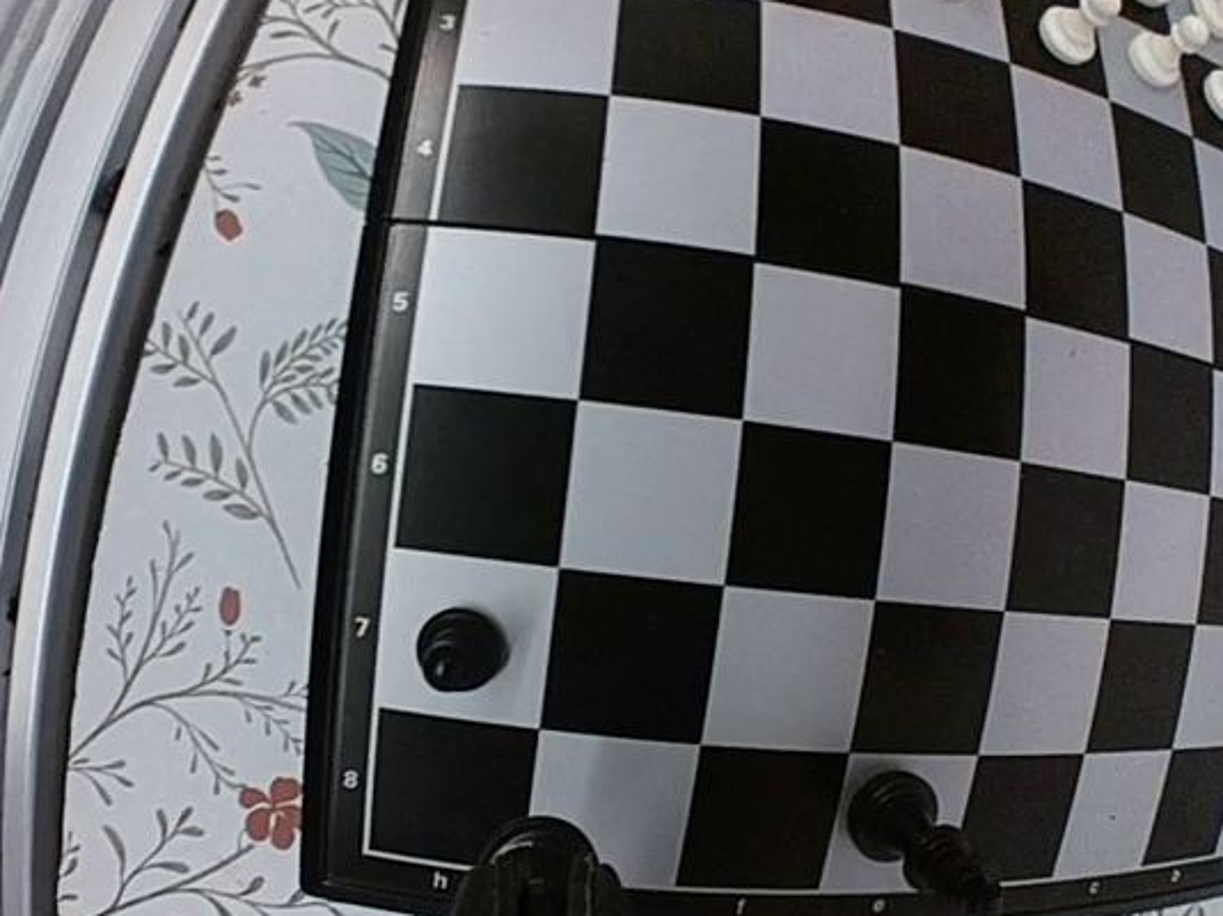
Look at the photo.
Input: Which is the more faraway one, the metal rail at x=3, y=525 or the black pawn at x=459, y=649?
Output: the metal rail
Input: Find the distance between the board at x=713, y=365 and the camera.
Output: 144 millimetres
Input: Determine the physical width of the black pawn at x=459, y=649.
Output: 17 millimetres
